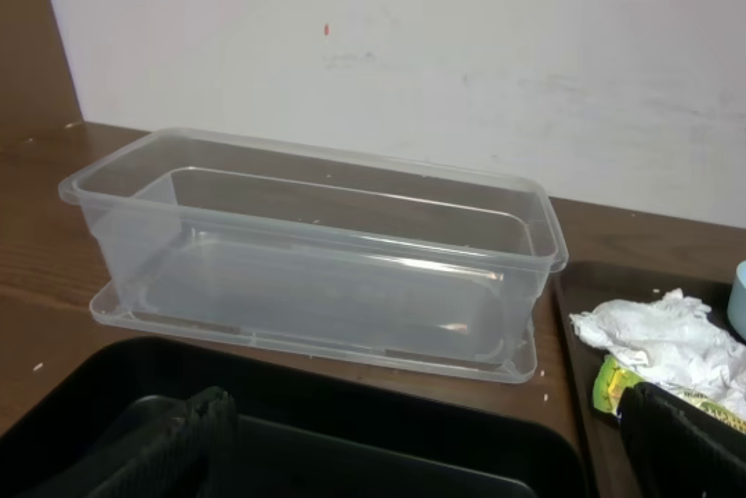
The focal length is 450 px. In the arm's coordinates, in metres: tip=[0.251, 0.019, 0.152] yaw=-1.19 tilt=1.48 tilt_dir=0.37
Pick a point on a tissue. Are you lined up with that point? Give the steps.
Tissue: pixel (672, 345)
Going straight down, the gripper lands: below the image
Gap right in the image ≈ 0.220 m
Gap up in the image ≈ 0.200 m
Image right, in the arm's axes = (cos(yaw), sin(yaw)) = (cos(-1.19), sin(-1.19)) = (0.372, -0.928)
Image up, in the arm's axes = (-sin(yaw), cos(yaw)) = (0.928, 0.372)
Move = gap right × image right + gap up × image up = 0.220 × (0.372, -0.928) + 0.200 × (0.928, 0.372) = (0.267, -0.130) m
New position = tip + move = (0.251, 0.019) + (0.267, -0.130) = (0.518, -0.111) m
Distance to move = √(0.267² + (-0.130)²) = 0.297 m
Lined up (within 0.02 m)? 0.297 ≥ 0.02, so no
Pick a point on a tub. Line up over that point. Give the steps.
Tub: pixel (312, 249)
Going straight down, the gripper lands: below the image
Gap right in the image ≈ -0.061 m
Gap up in the image ≈ 0.179 m
Image right, in the arm's axes = (cos(yaw), sin(yaw)) = (cos(-1.19), sin(-1.19)) = (0.372, -0.928)
Image up, in the arm's axes = (-sin(yaw), cos(yaw)) = (0.928, 0.372)
Move = gap right × image right + gap up × image up = -0.061 × (0.372, -0.928) + 0.179 × (0.928, 0.372) = (0.143, 0.123) m
New position = tip + move = (0.251, 0.019) + (0.143, 0.123) = (0.394, 0.142) m
Distance to move = √(0.143² + 0.123²) = 0.189 m
Lined up already (within 0.02 m)? 0.189 ≥ 0.02, so no
